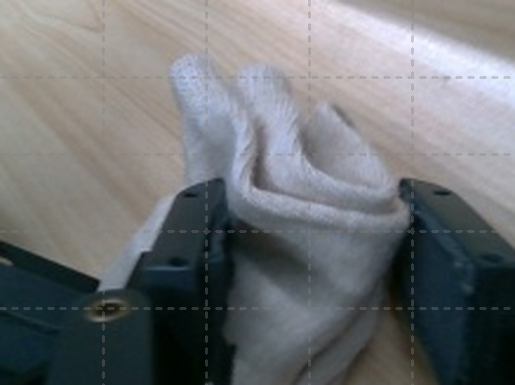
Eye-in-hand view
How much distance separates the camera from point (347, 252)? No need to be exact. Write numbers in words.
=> Eight centimetres.
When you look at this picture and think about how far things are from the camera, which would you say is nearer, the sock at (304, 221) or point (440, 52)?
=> The sock at (304, 221).
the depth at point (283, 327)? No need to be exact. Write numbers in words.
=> Eight centimetres.
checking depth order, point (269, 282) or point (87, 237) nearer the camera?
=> Point (269, 282).
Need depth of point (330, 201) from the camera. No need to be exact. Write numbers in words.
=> Eight centimetres.
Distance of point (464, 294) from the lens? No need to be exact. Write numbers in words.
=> Seven centimetres.
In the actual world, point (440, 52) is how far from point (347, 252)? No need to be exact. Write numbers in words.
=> Seven centimetres.
